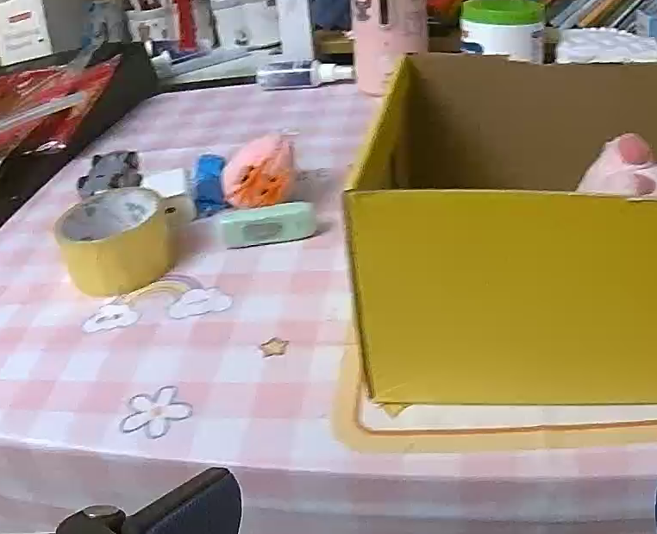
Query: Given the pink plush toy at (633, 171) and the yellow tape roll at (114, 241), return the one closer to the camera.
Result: The pink plush toy, I think.
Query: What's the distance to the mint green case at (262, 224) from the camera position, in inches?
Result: About 18.3 inches from the camera.
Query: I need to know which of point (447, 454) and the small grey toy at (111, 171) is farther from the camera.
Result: I'd go with the small grey toy at (111, 171).
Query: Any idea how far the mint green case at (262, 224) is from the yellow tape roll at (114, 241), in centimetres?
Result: That's roughly 10.7 centimetres.
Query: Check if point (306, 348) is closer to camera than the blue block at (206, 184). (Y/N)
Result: Y
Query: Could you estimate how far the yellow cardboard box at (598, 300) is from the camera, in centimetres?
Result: The depth is 26.4 centimetres.
